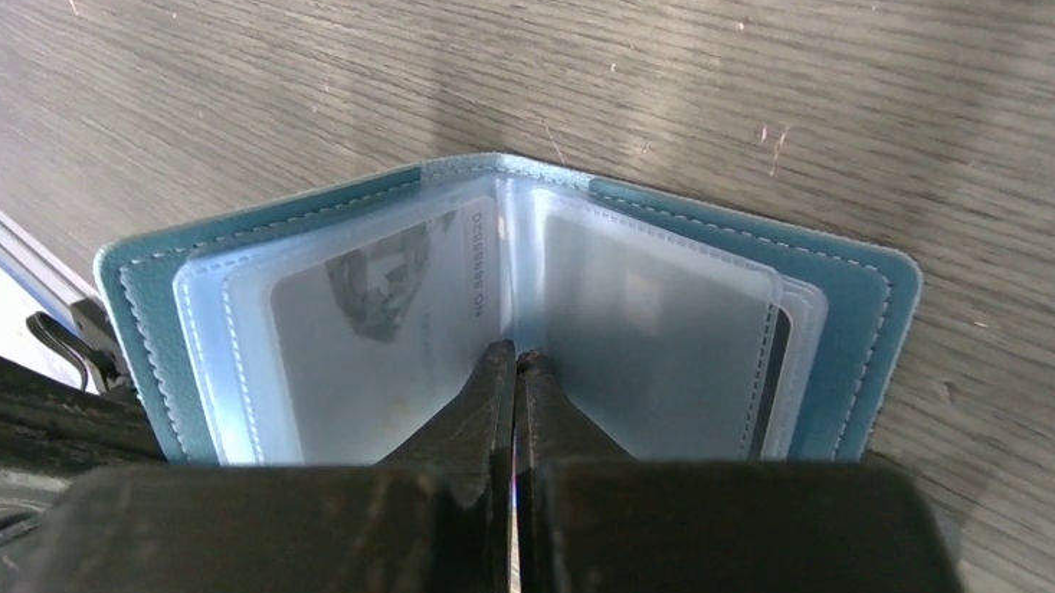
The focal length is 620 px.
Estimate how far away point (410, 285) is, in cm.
12.1
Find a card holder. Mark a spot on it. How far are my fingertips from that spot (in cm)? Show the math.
Where the fingertips would meet: pixel (516, 364), depth ≈ 14.9 cm
Card holder: pixel (606, 245), depth ≈ 12.1 cm
Forward = object depth − fingertip depth = 12.1 − 14.9 = -2.8 cm
Right of the fingertips ≈ 1.8 cm
Down from the fingertips ≈ -2.6 cm
Straight-line distance = √(forward² + right² + down²) = √((-2.8)² + 1.8² + (-2.6)²) = 4.2 cm
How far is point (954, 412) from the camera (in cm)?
9.7
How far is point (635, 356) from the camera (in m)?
0.124
